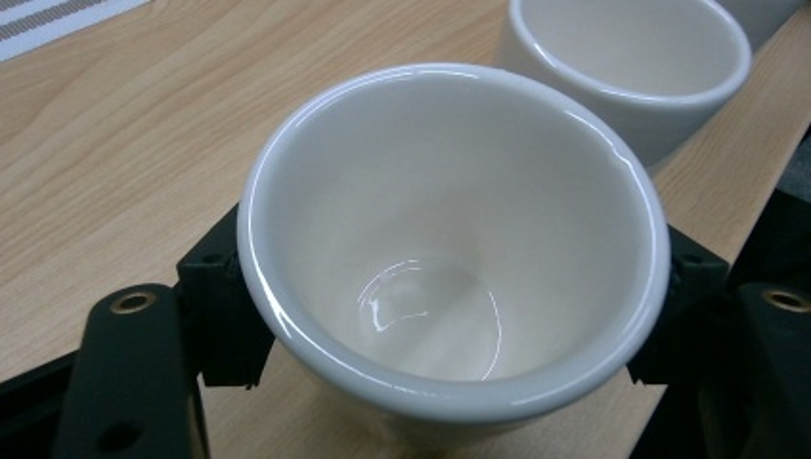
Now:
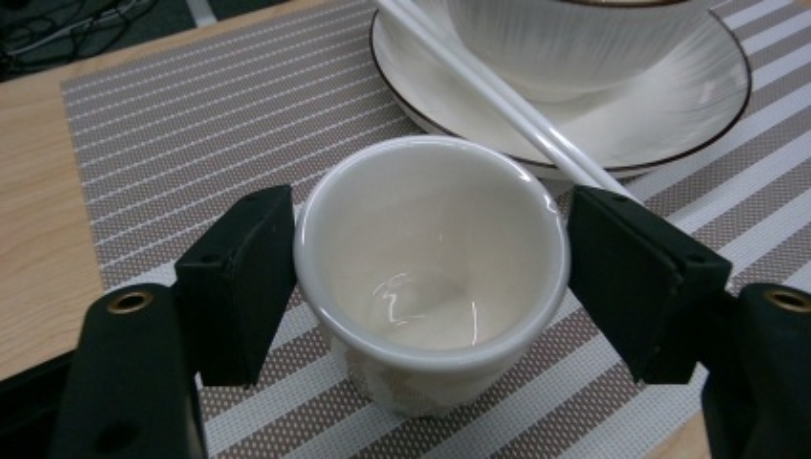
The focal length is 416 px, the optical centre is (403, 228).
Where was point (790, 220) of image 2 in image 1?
out of view
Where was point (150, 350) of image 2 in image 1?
on the gripper
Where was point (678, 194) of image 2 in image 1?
out of view
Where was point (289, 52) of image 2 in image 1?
out of view
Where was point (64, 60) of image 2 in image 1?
out of view
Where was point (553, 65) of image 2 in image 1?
out of view
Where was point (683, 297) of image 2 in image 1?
on the gripper
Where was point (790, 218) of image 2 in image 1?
out of view
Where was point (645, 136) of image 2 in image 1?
out of view
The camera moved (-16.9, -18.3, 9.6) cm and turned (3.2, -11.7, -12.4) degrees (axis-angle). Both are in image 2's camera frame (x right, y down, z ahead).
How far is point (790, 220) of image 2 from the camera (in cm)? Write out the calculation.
Same point in image 1: out of view, so can't triangulate
Depth ≈ 18.5 cm
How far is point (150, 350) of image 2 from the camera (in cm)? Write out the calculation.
Same point in image 1: it moves with the camera, so can't triangulate
Depth ≈ 5.9 cm
